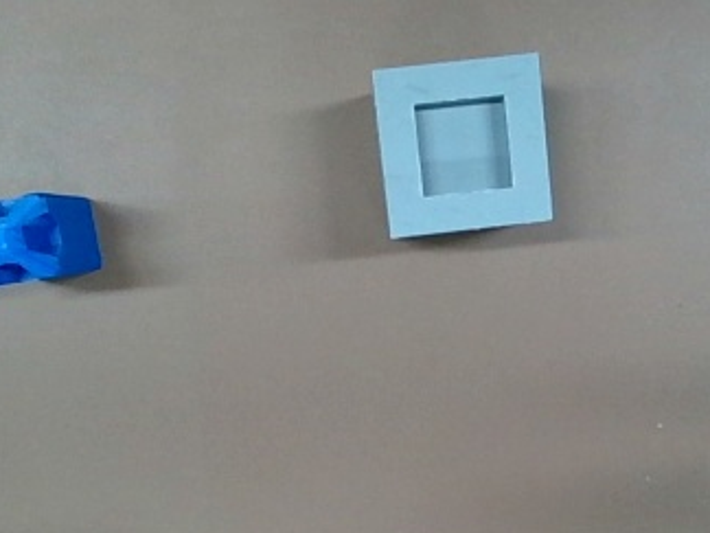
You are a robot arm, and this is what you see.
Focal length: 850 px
Input: Tell me the distance between the camera and the surface at (156, 110). Answer in inches. Reply in plain English.
Output: I'd estimate 21.2 in.
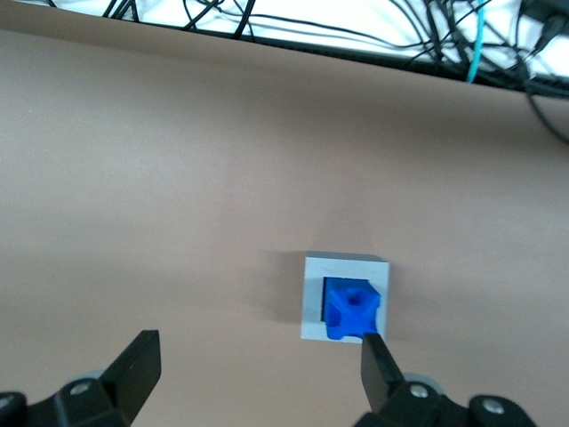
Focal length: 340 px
Input: Tell me the distance between the camera and the surface at (134, 36). Answer in inches. Reply in plain English.
Output: I'd estimate 18.5 in.
